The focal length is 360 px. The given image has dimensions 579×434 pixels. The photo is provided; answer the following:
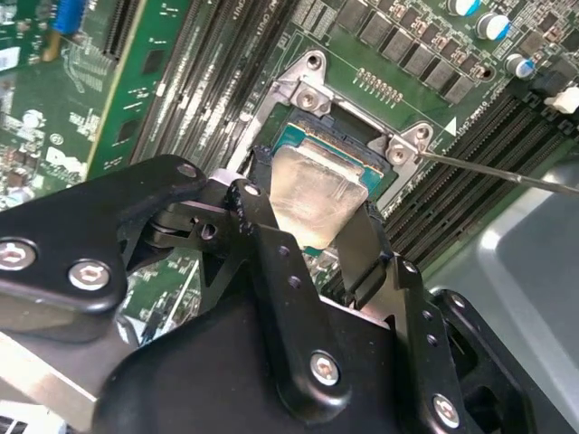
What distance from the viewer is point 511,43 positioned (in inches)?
5.30

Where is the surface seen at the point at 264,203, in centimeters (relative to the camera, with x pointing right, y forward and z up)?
(-0.7, 10.9, 0.3)

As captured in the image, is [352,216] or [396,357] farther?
[352,216]

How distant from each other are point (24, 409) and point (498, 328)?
0.270 meters

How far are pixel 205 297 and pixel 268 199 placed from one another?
35 millimetres

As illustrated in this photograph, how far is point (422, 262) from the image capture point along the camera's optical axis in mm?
194

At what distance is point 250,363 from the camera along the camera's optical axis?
6.4 cm

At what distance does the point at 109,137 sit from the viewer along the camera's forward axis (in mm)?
130

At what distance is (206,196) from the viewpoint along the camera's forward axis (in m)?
0.109

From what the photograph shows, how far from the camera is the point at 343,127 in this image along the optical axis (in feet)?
0.503

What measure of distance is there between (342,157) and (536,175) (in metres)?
0.097

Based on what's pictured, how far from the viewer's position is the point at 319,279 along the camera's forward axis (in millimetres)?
205

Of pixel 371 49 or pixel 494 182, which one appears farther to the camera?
pixel 494 182

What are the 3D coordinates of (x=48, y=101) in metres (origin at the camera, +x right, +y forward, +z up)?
(-0.103, 0.152, 0.049)

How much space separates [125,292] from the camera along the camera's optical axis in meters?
0.063

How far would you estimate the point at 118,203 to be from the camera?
0.259 ft

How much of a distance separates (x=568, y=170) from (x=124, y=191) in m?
0.182

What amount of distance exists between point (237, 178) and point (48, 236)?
62 mm

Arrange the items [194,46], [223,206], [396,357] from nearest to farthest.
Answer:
[396,357], [223,206], [194,46]

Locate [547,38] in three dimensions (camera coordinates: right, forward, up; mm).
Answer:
(98, 133, 66)

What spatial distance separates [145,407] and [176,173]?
0.066 metres

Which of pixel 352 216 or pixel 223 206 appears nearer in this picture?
pixel 223 206

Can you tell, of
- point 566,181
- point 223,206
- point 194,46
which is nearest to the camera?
point 223,206
